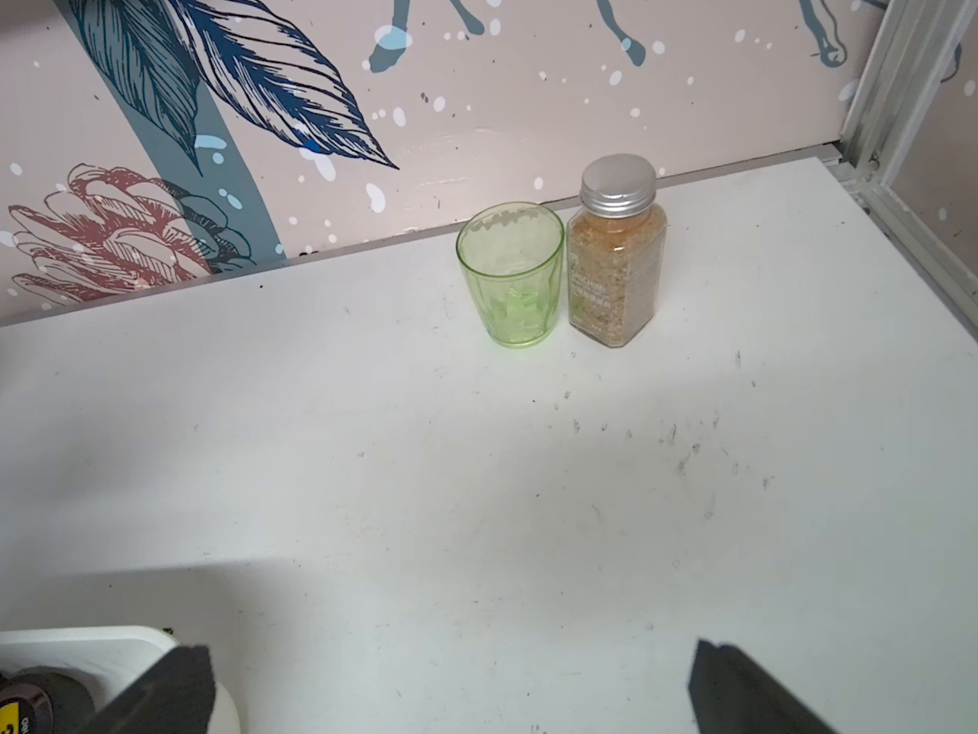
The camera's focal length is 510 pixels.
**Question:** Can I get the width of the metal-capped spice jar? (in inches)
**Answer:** Approx. 2.4in

